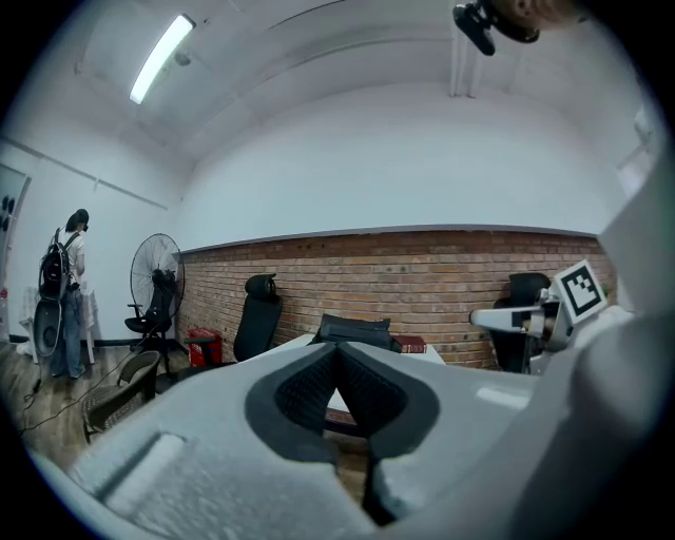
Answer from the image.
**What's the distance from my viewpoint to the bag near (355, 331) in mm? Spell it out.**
Six hundred twenty millimetres

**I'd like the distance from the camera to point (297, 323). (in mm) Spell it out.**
One thousand eighty-one millimetres

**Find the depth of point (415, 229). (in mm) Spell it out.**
Eight hundred fifty-seven millimetres

